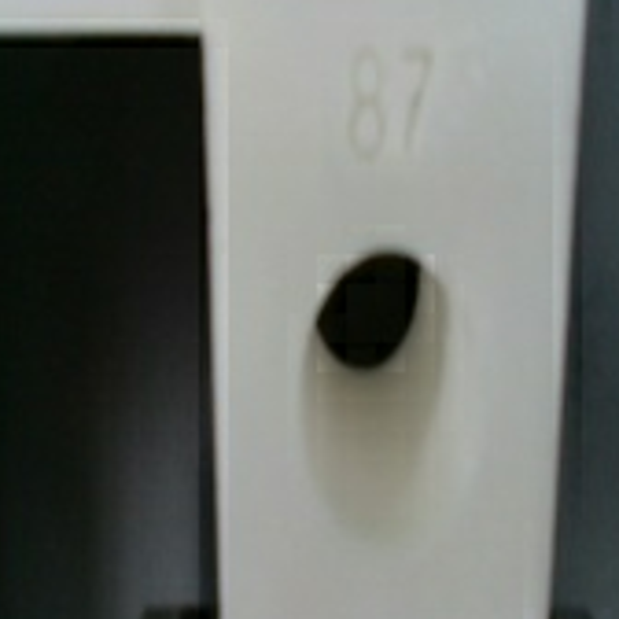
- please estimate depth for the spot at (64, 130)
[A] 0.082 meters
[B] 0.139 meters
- [A]
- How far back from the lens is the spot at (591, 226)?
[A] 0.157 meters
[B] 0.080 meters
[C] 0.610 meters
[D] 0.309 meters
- [B]
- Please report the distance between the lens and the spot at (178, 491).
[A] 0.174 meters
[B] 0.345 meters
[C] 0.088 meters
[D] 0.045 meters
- [C]
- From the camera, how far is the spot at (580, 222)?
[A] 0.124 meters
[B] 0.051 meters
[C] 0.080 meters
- [C]
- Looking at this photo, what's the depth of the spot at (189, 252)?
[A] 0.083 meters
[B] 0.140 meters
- [A]
